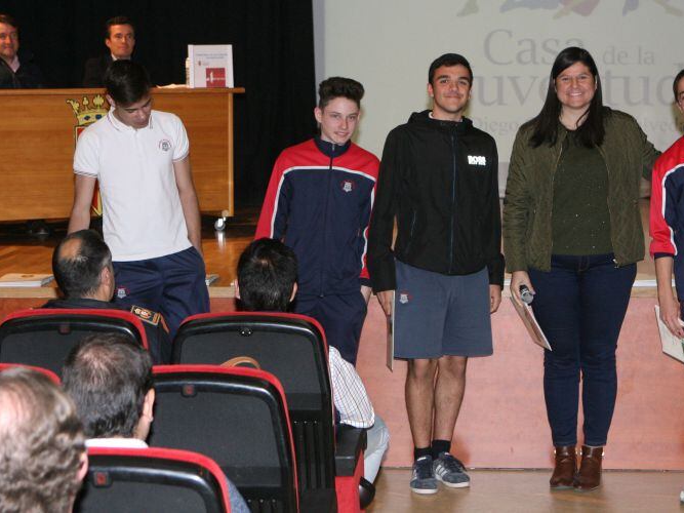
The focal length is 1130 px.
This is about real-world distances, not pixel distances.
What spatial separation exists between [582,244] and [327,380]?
133 cm

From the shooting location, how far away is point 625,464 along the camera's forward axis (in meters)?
4.31

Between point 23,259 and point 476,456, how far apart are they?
101 inches

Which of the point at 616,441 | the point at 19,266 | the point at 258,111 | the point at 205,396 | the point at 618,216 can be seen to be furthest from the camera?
the point at 258,111

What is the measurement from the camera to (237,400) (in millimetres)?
2204

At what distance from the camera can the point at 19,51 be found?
7386 mm

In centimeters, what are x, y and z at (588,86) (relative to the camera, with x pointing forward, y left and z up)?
(361, -79, 54)

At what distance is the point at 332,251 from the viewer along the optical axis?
3911 millimetres

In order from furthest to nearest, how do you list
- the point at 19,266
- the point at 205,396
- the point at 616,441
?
the point at 19,266 → the point at 616,441 → the point at 205,396

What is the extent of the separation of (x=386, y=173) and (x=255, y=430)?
1687 mm

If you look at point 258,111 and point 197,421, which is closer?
point 197,421

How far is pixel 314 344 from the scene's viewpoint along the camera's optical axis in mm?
2671

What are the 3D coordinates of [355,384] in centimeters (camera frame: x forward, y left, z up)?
(307, -4, -35)

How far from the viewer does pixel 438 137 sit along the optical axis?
3742mm

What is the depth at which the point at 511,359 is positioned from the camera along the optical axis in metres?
4.38

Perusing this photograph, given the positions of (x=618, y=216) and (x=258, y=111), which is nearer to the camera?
(x=618, y=216)

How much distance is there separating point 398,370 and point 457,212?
0.93 m

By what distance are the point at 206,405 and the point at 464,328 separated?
177cm

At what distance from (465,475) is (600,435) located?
490mm

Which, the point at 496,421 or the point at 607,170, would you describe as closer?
the point at 607,170

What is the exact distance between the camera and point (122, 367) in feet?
6.08

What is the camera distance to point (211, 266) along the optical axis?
5.30 meters

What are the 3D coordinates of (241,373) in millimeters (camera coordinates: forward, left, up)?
(2174, 193, -226)
